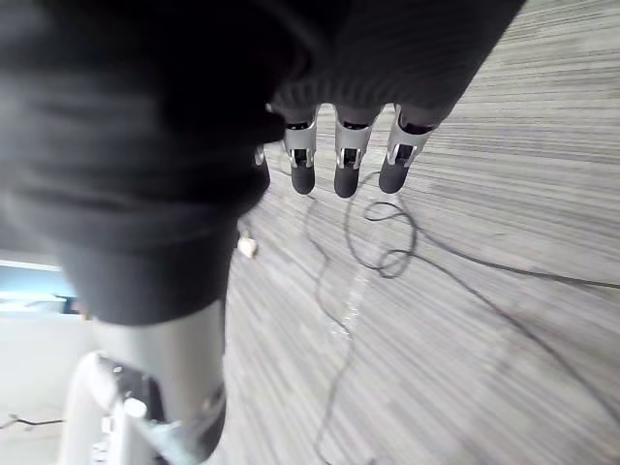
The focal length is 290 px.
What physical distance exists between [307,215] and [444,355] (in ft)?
2.315

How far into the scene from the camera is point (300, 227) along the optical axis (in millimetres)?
1214

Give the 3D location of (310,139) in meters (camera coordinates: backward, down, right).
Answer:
(-0.136, -0.049, 0.004)

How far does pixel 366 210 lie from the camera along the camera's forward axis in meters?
0.924

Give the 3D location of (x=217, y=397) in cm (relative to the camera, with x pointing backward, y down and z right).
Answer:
(-15.9, 8.4, -4.6)

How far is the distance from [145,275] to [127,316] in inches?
1.02

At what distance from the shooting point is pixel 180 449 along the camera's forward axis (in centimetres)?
16.6

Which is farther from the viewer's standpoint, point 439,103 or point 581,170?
point 581,170

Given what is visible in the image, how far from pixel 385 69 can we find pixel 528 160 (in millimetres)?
671

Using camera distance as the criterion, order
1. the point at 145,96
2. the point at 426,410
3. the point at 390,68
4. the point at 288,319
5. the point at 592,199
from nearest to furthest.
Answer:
the point at 145,96 → the point at 390,68 → the point at 592,199 → the point at 426,410 → the point at 288,319

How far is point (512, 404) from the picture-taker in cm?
53.6

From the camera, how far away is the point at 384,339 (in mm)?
800

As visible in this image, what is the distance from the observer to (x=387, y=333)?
0.794 metres

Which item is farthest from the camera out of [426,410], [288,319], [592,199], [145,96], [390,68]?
[288,319]

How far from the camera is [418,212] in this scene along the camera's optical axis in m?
0.777

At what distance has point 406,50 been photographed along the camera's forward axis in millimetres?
63

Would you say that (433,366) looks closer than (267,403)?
Yes

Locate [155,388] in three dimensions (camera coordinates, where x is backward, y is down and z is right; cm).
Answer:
(-12.9, 6.4, -6.5)

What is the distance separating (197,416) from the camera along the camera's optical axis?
0.152 metres

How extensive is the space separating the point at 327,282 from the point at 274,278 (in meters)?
0.373

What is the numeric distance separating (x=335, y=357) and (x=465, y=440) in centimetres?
41.3

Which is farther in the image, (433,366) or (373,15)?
(433,366)

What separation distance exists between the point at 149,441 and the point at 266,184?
0.645 ft
